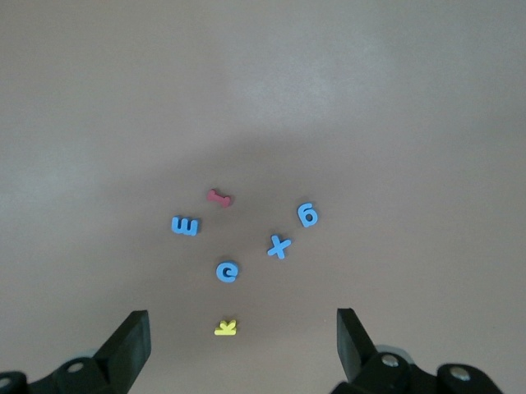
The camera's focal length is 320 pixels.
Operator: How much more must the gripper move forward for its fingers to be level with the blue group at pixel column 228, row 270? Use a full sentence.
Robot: Only counting the approach direction, the blue group at pixel column 228, row 270 is forward of the fingertip plane by 301 mm.
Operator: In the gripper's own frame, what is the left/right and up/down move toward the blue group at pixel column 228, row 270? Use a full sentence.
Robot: In the end effector's frame, pointing the fingers straight at the blue group at pixel column 228, row 270 calls for a shift of 41 mm left and 83 mm down.
